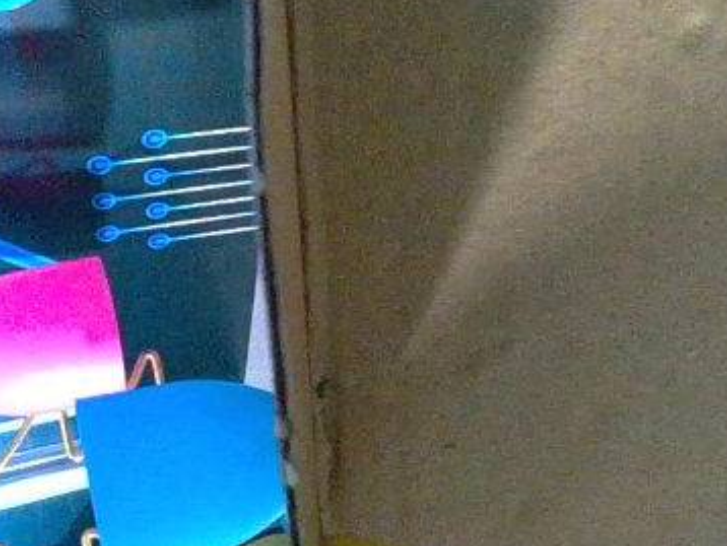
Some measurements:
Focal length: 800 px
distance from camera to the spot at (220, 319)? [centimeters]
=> 74.4 centimeters
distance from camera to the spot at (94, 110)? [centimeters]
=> 50.4 centimeters
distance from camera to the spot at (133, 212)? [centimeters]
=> 58.9 centimeters
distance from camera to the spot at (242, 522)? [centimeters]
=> 33.1 centimeters
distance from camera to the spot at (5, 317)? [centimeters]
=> 39.4 centimeters
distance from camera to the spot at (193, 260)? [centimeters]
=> 66.0 centimeters
